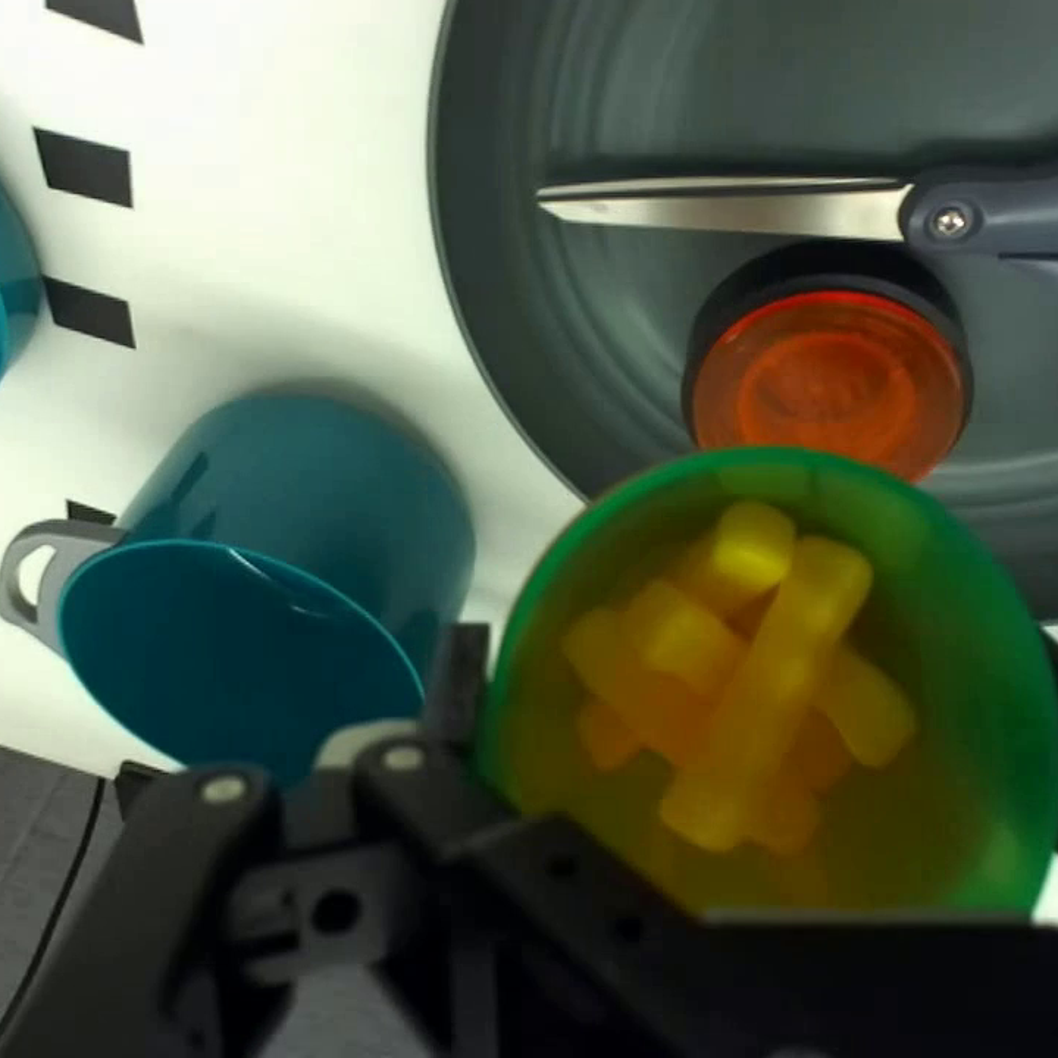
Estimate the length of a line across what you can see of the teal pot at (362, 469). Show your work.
Actual size ≈ 13.1 cm
Edge pixels: (97, 700), (449, 476)
Apparent size = √((449 - 97)² + (700 - 476)²) = 417 px
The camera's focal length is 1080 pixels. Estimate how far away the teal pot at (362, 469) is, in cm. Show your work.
Distance = focal length · actual size / apparent size = 1080 · 13.1 / 417 = 33.9 cm
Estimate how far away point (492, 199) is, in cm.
26.1
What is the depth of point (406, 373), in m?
0.33
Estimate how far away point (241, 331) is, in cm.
33.2
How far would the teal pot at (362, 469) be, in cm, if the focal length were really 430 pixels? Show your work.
Distance = focal length · actual size / apparent size = 430 · 13.1 / 417 = 13.5 cm
